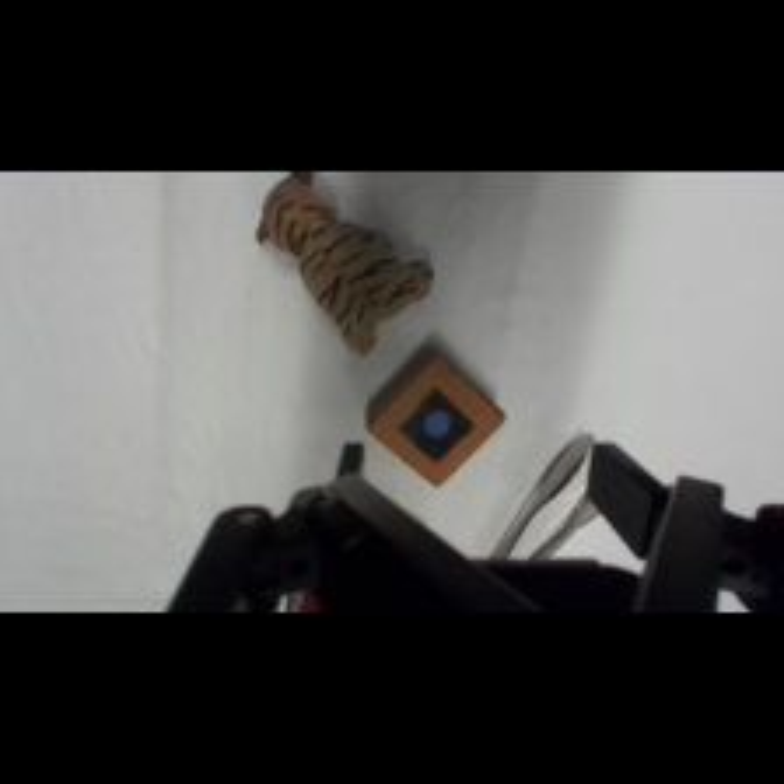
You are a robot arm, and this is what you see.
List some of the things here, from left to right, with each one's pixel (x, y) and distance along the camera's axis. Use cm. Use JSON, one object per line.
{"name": "tiger plush toy", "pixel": [355, 274], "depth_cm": 29.8}
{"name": "orange box", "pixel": [432, 418], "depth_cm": 36.9}
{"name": "silver metal tongs", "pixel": [575, 453], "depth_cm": 43.3}

